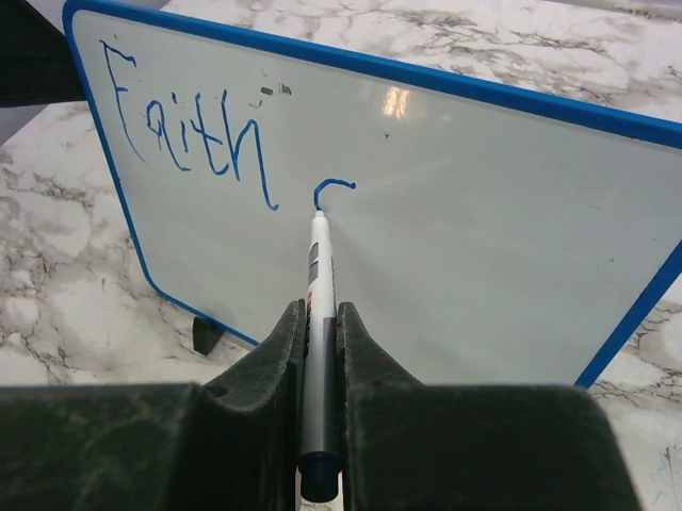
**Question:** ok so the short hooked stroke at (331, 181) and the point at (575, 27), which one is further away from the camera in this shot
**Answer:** The point at (575, 27)

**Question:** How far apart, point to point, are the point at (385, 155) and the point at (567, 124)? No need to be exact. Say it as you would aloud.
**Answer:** Sixty-seven millimetres

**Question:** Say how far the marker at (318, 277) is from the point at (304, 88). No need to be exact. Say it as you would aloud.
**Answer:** Eighty millimetres

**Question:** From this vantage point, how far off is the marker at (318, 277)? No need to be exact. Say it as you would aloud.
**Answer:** One hundred fifty-two millimetres

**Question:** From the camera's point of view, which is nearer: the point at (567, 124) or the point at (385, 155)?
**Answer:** The point at (567, 124)

